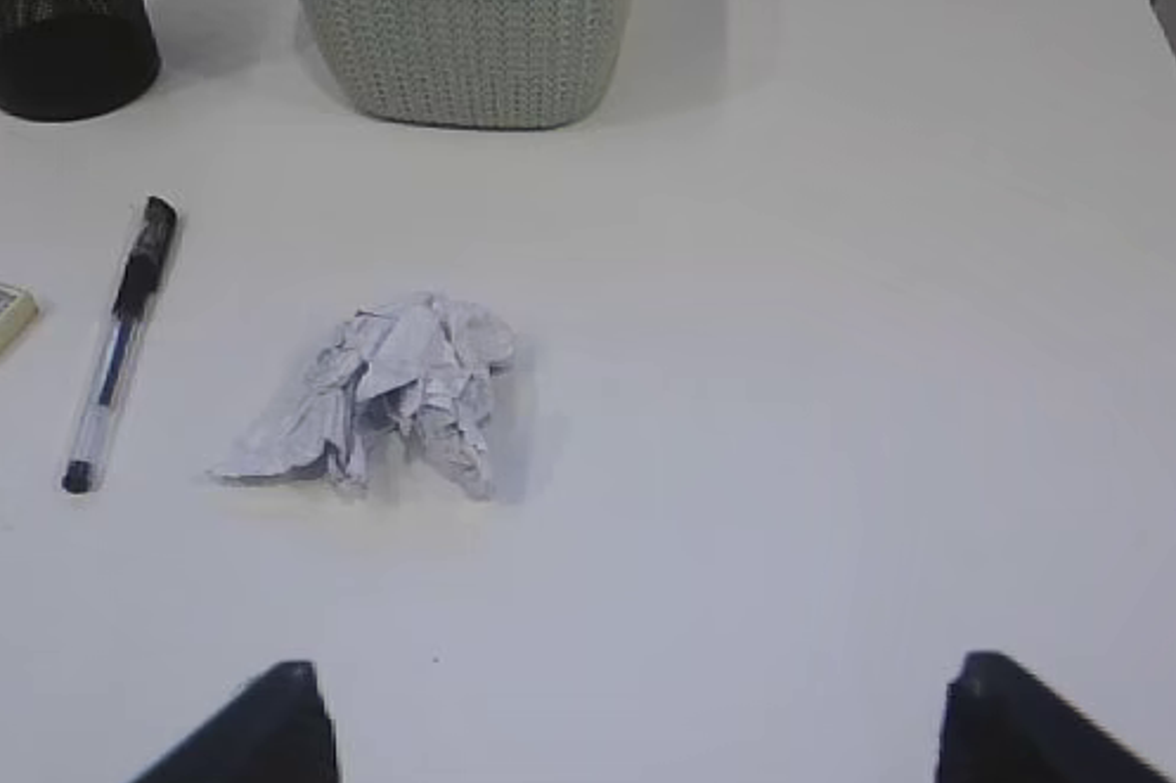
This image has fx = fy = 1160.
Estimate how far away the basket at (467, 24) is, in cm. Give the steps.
True size ≈ 13.5 cm
Opposite edges: (311, 27), (623, 27)
Size in pixels = 623 - 311 = 312 px
Distance from the camera = focal length × true size / size in pixels = 1160 × 13.5 / 312 = 50.2 cm
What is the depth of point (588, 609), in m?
0.383
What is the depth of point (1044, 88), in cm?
58.2
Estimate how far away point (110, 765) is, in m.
0.345
